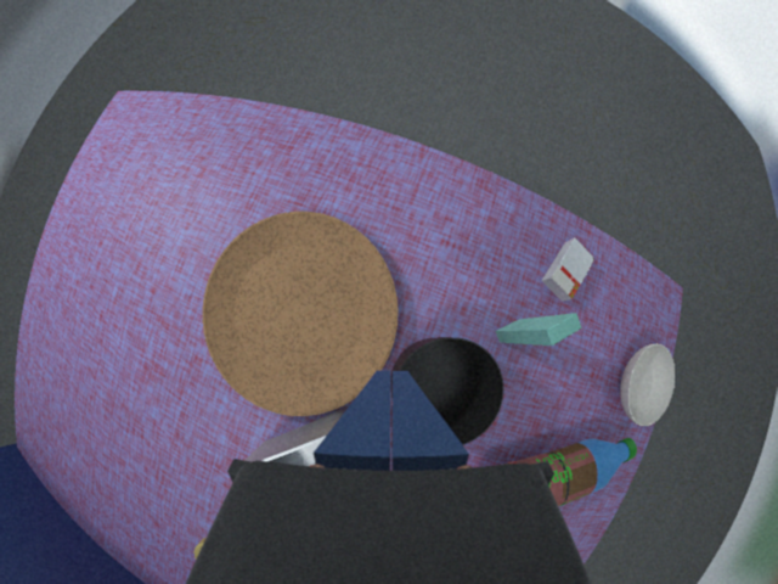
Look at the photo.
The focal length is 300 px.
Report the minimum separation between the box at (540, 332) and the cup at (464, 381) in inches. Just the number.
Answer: 1.4
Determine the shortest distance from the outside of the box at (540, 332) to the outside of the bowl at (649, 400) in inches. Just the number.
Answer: 5.9
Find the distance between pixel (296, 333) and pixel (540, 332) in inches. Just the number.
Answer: 9.0
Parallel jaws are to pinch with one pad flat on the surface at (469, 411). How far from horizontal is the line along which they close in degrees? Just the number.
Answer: 3
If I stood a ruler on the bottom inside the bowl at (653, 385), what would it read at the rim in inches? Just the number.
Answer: 1.2
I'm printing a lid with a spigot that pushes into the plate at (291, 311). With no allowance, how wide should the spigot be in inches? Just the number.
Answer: 8.0
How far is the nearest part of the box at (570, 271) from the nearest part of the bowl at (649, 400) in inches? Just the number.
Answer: 4.8
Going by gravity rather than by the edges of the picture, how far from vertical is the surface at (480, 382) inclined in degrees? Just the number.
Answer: 4
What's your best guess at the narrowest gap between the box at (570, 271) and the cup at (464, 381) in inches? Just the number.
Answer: 4.7
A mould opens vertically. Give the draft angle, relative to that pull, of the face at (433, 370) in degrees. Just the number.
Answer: 90
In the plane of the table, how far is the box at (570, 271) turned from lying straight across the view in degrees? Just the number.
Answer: 50
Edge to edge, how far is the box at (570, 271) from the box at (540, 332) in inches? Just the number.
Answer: 2.1
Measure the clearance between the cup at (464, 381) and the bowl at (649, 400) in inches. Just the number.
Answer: 7.5
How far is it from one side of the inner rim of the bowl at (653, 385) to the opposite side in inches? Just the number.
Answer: 4.1
